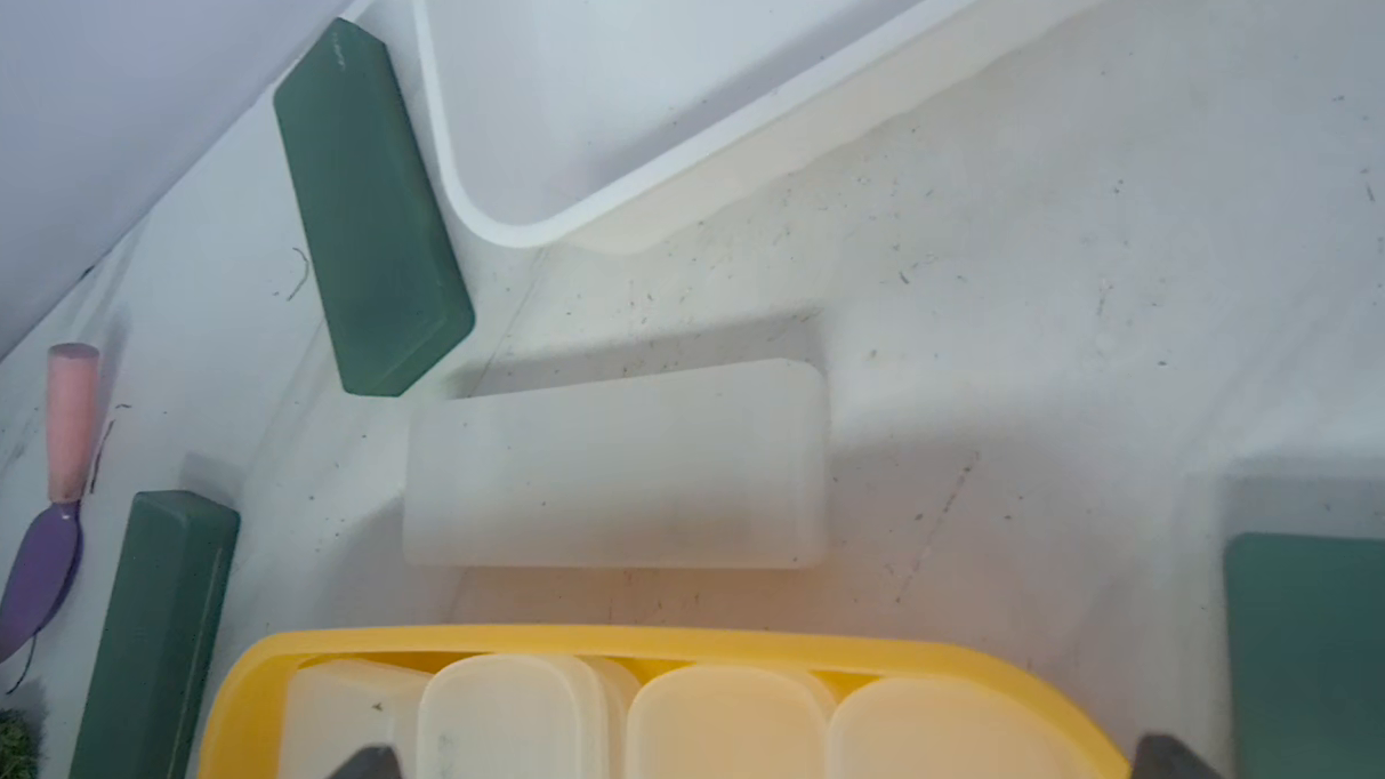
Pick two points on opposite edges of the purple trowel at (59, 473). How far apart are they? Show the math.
Actual span ≈ 19.4 cm
Edges: (25, 642), (86, 345)
Span in the image = sqrt((86 - 25)^2 + (642 - 345)^2) = 303 px
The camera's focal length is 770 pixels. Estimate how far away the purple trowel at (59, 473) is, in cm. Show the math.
Distance = focal length * actual span / span in the image = 770 * 19.4 / 303 = 49.3 cm
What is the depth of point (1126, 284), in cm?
24.3
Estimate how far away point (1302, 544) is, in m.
0.19
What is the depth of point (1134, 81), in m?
0.25
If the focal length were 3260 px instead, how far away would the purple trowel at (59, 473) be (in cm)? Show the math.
Distance = focal length * actual span / span in the image = 3260 * 19.4 / 303 = 208.7 cm
